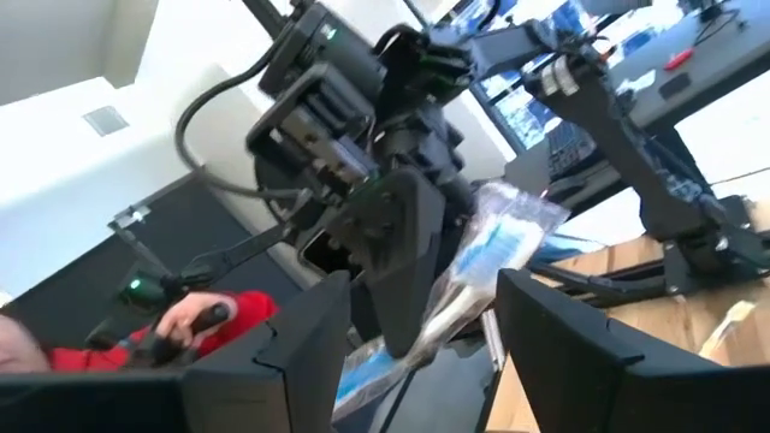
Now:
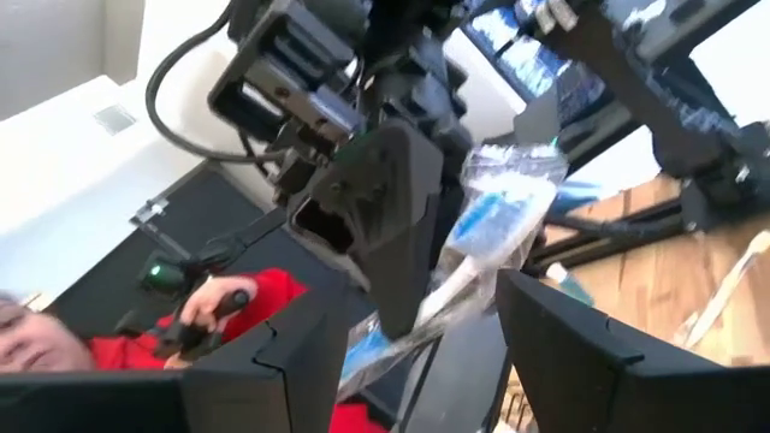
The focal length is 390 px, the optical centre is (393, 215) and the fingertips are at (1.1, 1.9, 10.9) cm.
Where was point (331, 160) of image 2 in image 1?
[345, 199]
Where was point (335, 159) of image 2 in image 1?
[349, 198]
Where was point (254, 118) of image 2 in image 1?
[281, 158]
